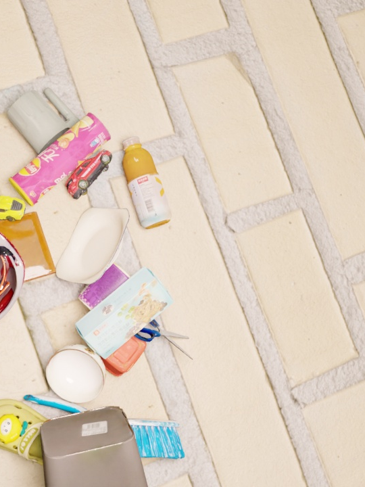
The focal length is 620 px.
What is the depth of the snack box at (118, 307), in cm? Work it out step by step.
Edge pixels: (86, 344), (161, 282)
Actual size ≈ 17.9 cm
Size in pixels = √((161 - 86)² + (344 - 282)²) = 97 px
Distance = focal length · actual size / size in pixels = 620 · 17.9 / 97 = 114.4 cm
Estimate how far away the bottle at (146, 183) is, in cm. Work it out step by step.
Edge pixels: (130, 137), (158, 226)
Actual size ≈ 19.2 cm
Size in pixels = √((158 - 130)² + (226 - 137)²) = 93 px
Distance = focal length · actual size / size in pixels = 620 · 19.2 / 93 = 128.0 cm
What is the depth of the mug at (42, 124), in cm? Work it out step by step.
Edge pixels: (21, 94), (57, 137)
Actual size ≈ 11.4 cm
Size in pixels = √((57 - 21)² + (137 - 94)²) = 56 px
Distance = focal length · actual size / size in pixels = 620 · 11.4 / 56 = 126.2 cm
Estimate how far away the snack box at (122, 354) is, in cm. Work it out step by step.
Edge pixels: (108, 371), (146, 342)
Actual size ≈ 9.3 cm
Size in pixels = √((146 - 108)² + (371 - 342)²) = 48 px
Distance = focal length · actual size / size in pixels = 620 · 9.3 / 48 = 120.1 cm
